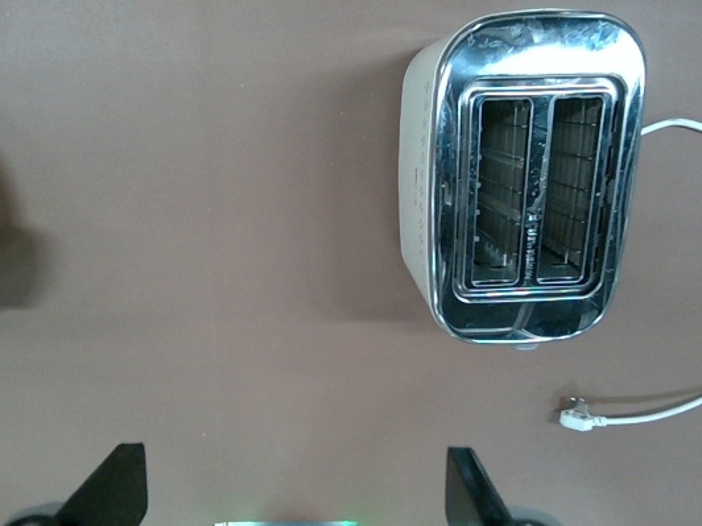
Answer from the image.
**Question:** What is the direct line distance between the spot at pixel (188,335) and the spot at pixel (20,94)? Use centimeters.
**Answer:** Just about 30.7 centimetres.

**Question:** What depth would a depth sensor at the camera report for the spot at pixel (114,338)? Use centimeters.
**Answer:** It's roughly 58.9 centimetres from the lens.

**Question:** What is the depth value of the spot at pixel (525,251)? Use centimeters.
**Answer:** Around 40.9 centimetres.

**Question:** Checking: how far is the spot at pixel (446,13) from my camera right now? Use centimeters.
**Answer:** Around 51.0 centimetres.

